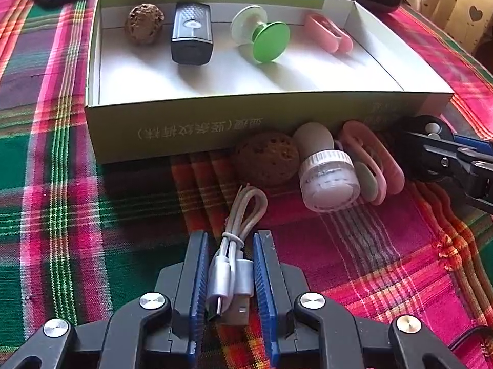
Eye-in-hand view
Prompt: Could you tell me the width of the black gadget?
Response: about 2.7 cm

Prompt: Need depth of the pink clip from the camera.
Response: about 24.3 cm

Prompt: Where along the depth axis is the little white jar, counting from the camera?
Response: about 13.6 cm

